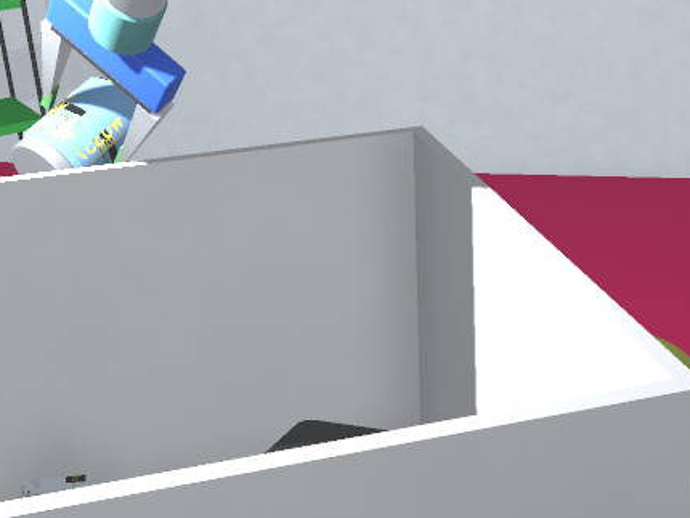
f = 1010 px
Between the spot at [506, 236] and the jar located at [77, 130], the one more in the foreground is the spot at [506, 236].
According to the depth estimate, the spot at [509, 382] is 48.0 centimeters from the camera.
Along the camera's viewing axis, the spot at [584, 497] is 32.6 centimeters out.
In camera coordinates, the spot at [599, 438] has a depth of 31.8 centimeters.
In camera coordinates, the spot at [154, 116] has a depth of 85.0 centimeters.
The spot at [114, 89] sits 95.6 centimeters from the camera.
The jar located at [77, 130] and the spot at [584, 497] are 70.4 centimeters apart.
